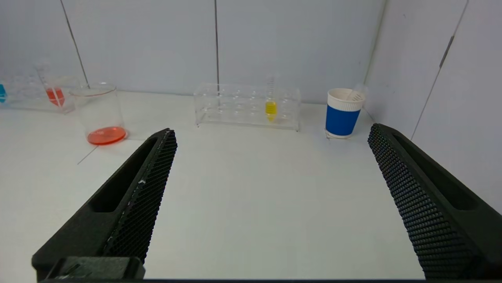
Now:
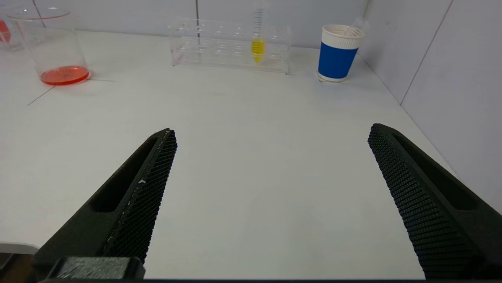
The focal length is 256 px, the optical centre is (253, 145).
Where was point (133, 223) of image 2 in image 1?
on the gripper
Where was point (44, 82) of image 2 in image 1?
[90, 143]
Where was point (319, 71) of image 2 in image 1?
[326, 129]
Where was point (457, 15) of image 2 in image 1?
[441, 90]
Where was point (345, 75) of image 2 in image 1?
[350, 133]
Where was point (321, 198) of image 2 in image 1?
[326, 254]
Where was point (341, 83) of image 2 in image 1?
[346, 139]
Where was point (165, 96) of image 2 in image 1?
[190, 155]
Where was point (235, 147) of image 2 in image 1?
[251, 204]
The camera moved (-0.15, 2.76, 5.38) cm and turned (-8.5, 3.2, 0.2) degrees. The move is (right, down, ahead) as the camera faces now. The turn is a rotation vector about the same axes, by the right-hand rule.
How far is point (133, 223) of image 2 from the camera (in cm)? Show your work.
Match in image 1: it moves with the camera, so can't triangulate
Depth by eye ≈ 8.1 cm
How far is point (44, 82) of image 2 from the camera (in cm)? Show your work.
Match in image 1: (90, 143)
Lens distortion: small
Corrected for the turn = (90, 143) rotated by (8.5, -3.2, -0.2) degrees = (67, 104)
Parallax in x = 67 - 44 = 23 px
Pixels from centre = 67 - 253 = -186 px
Depth = (focal length × move right - pixels from centre × move ahead) / parallax = (256 × (-0.15) - (-186) × 5.38) / 23 = (-38.4 - (-1000.68)) / 23 = 962.28 / 23 = 41.8 cm
